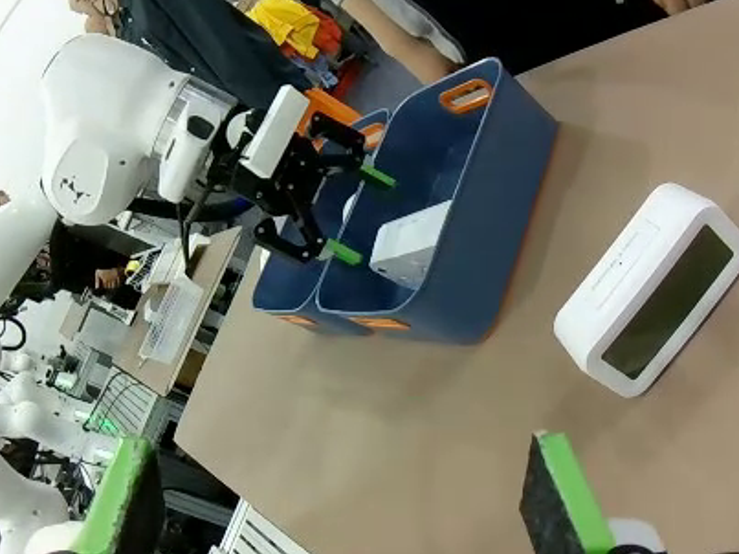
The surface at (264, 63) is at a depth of 224.5cm.
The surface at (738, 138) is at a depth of 44.8cm.
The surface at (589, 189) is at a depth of 57.4cm.
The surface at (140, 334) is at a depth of 271.8cm.
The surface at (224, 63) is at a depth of 218.1cm.
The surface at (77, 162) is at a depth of 53.9cm.
